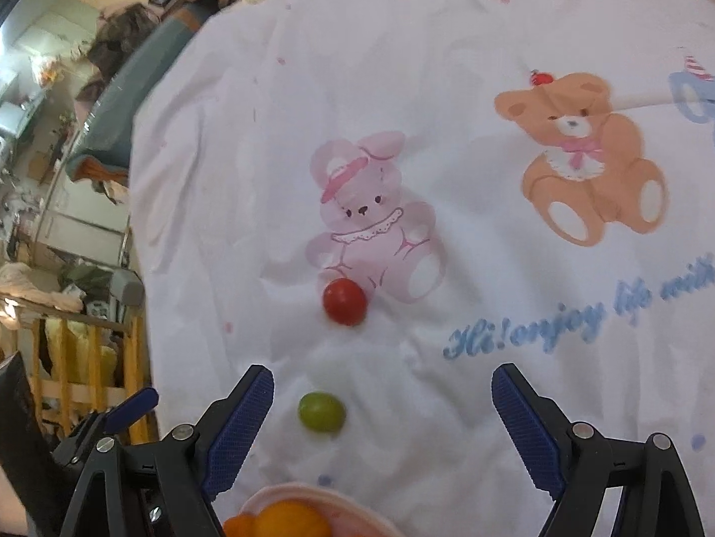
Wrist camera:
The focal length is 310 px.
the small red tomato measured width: 32 millimeters
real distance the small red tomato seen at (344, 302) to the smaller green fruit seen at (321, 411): 77 millimeters
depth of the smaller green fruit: 196 millimeters
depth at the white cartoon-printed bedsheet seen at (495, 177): 181 millimeters
